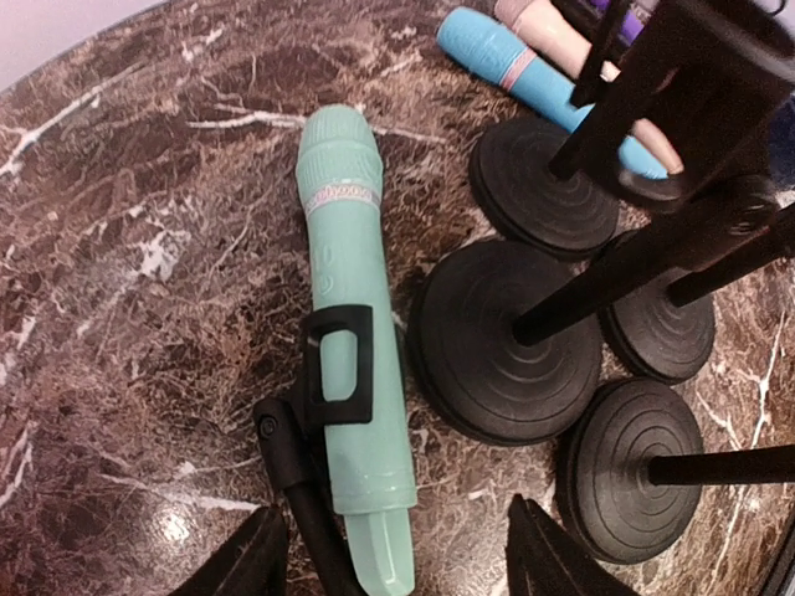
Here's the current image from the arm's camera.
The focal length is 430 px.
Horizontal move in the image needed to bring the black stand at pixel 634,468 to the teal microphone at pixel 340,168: left.
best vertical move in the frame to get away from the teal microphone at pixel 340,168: down
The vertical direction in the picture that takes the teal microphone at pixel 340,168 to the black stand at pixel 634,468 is down.
